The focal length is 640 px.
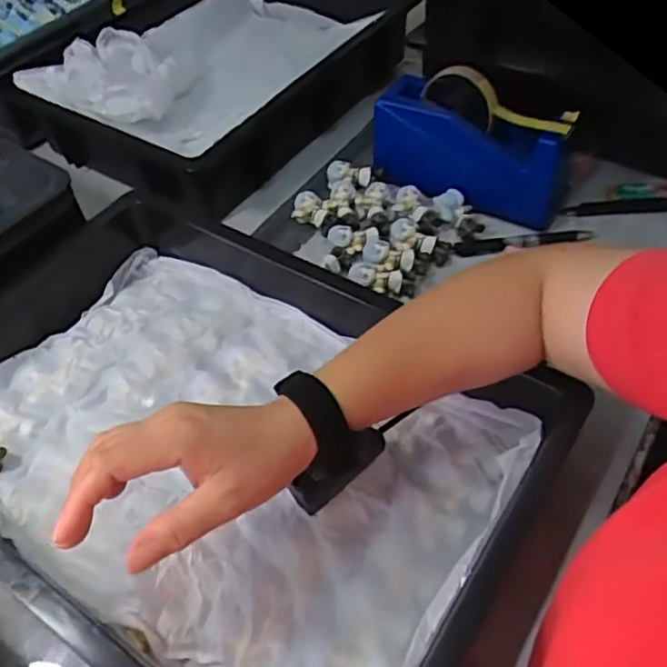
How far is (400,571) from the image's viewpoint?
410mm

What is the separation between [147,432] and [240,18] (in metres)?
0.576

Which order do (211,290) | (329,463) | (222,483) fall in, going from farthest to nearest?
(211,290) → (329,463) → (222,483)

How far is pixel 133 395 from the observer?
20.63 inches

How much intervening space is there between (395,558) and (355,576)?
28 millimetres

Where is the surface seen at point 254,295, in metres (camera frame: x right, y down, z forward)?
(-0.067, -0.032, 0.549)

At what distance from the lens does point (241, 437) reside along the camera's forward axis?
1.120 ft

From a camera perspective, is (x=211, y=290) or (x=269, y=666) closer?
(x=269, y=666)

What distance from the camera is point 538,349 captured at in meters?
0.401

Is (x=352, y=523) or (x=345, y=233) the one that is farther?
(x=345, y=233)

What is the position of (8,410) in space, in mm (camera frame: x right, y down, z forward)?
(-264, 62, 522)

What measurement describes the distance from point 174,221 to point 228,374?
6.02 inches

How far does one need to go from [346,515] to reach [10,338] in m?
0.324

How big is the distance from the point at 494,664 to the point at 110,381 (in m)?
0.350

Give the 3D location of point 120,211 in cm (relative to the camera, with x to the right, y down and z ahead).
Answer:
(-19.2, -11.0, 58.0)

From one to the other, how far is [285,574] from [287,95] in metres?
0.437

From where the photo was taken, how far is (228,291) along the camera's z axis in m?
0.559

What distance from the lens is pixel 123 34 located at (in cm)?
68.8

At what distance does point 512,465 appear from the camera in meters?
0.424

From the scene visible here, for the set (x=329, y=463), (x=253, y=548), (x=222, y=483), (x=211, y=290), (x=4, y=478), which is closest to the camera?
(x=222, y=483)

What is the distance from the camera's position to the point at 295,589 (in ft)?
1.361

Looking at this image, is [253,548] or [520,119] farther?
[520,119]

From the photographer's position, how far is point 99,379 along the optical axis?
0.529 metres
